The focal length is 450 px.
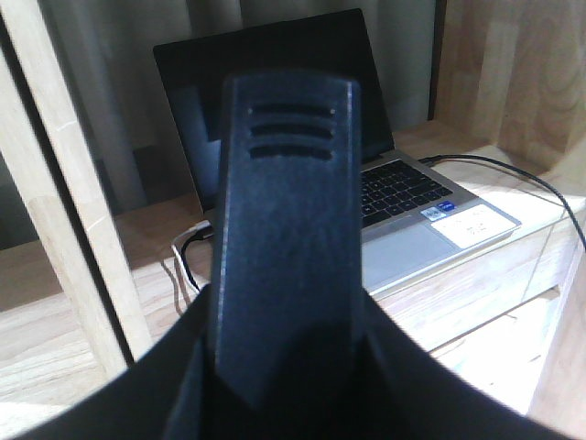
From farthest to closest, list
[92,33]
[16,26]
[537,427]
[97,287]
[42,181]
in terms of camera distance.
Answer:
[92,33], [97,287], [42,181], [16,26], [537,427]

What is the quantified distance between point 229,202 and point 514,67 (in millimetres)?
664

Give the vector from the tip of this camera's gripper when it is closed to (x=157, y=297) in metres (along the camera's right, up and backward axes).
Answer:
(-0.130, -0.072, -0.364)

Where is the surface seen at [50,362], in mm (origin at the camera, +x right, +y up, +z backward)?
(-210, -148, -421)

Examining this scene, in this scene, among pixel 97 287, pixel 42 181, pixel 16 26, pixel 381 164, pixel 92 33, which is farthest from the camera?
pixel 381 164

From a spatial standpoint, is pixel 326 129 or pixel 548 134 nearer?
pixel 326 129

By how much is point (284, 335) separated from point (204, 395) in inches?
0.76

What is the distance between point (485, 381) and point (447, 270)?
0.291 metres

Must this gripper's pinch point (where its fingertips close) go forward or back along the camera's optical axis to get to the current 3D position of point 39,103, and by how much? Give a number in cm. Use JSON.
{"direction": "forward", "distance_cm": 12.8}

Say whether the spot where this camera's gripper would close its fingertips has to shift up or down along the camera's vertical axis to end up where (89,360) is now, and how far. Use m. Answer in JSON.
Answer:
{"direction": "down", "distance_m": 0.115}

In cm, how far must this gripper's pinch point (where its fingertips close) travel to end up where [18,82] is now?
21.1

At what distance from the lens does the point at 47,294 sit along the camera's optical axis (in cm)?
49.9

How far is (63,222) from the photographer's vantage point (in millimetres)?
283

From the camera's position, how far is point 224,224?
92 millimetres

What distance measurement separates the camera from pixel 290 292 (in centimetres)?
9.1

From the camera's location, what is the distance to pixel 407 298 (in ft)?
1.620

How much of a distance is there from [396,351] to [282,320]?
23 millimetres

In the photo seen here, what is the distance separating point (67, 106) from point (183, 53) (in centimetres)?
34.7

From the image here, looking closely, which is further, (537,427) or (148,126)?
(148,126)

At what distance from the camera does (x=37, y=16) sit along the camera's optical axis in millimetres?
230

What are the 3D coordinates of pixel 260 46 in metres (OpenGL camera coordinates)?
(-0.026, 0.208, -0.608)

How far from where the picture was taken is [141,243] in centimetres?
56.8

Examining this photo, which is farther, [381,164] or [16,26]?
[381,164]

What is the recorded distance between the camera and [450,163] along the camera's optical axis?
666 mm

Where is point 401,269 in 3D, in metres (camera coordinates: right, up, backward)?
(0.127, -0.070, -0.472)

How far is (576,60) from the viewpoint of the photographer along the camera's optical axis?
1.807 feet

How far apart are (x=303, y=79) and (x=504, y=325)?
64.6cm
